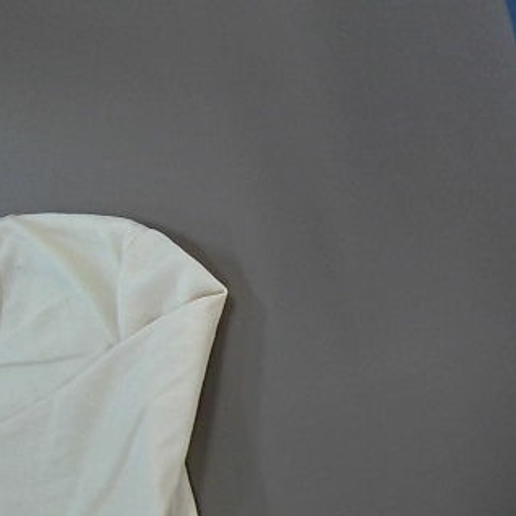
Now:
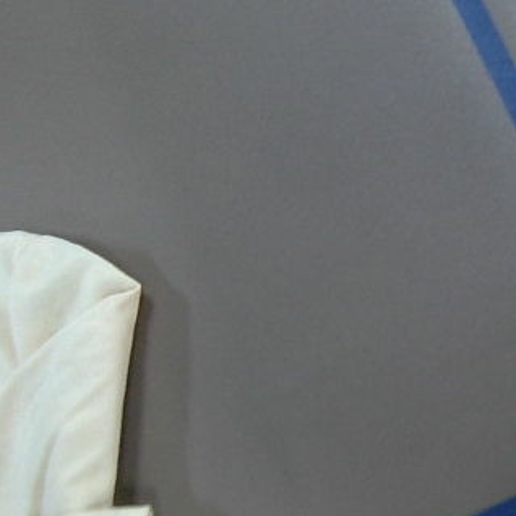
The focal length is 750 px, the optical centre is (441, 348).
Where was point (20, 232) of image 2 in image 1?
[131, 221]
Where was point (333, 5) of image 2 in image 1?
[422, 73]
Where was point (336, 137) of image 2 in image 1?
[408, 194]
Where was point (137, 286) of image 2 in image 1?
[224, 290]
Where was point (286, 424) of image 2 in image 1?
[333, 429]
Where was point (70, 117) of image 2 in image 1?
[181, 125]
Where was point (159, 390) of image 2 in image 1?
[233, 379]
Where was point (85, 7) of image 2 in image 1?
[204, 25]
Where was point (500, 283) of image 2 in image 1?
out of view
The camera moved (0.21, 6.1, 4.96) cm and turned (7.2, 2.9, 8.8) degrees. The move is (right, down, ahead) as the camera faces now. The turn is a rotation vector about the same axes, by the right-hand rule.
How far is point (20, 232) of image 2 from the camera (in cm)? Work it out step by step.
In image 1: (131, 221)
Lens distortion: small
With the camera's turn undone = (131, 221) rotated by (-7.2, -2.9, -8.8) degrees = (80, 367)
Shift in y = 367 - 232 = 135 px
Pixels from centre = 367 - 348 = 19 px
Depth = (focal length × move down - pixels from centre × move ahead) / shift = (750 × 6.1 - 19 × 4.96) / 135 = (4575 - 94.24) / 135 = 4480.76 / 135 = 33.2 cm
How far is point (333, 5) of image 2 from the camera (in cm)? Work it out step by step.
In image 1: (422, 73)
Lens distortion: small
With the camera's turn undone = (422, 73) rotated by (-7.2, -2.9, -8.8) degrees = (352, 183)
Shift in y = 183 - 5 = 178 px
Pixels from centre = 183 - 348 = -165 px
Depth = (focal length × move down - pixels from centre × move ahead) / shift = (750 × 6.1 - (-165) × 4.96) / 178 = (4575 - (-818.4)) / 178 = 5393.4 / 178 = 30.3 cm
